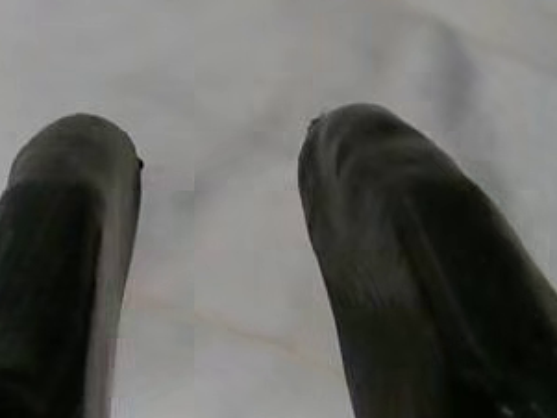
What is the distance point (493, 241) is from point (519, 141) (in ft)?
2.120

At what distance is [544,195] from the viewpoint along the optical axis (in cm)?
69.4

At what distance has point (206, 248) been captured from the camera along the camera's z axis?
626mm

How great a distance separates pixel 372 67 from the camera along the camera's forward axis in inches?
25.34

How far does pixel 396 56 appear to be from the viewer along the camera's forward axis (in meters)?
0.650

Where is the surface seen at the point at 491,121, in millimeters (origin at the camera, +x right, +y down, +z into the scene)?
(183, -77, 675)

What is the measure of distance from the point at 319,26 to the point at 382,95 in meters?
0.078

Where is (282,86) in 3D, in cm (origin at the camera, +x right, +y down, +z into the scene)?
(0.2, -10.3, 62.9)

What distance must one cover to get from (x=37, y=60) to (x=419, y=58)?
323 millimetres

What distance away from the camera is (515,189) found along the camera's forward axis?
68.0cm

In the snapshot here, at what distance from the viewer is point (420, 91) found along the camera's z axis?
654 millimetres

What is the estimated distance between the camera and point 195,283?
0.627 metres

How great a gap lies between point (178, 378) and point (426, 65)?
0.341m

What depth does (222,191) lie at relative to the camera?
0.626 metres

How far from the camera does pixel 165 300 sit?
624 mm

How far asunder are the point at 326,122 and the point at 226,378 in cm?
56.0

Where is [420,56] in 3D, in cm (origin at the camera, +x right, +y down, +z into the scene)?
(12.0, -13.1, 65.7)
